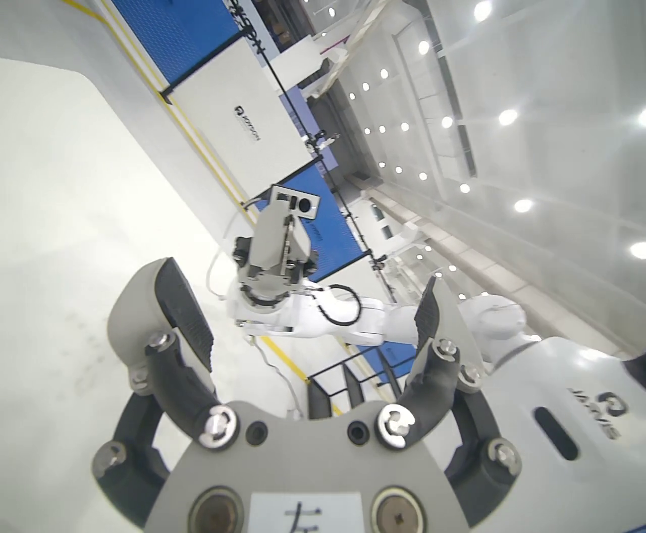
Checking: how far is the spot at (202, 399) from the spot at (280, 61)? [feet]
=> Just about 21.7 ft.
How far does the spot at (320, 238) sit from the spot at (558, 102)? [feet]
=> roughly 12.7 ft
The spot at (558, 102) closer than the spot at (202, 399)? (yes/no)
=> no
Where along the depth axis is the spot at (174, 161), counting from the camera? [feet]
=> Roughly 6.7 ft.
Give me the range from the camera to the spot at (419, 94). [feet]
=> Estimated at 16.1 ft.
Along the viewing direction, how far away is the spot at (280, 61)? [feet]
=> The spot at (280, 61) sits about 16.3 ft away.
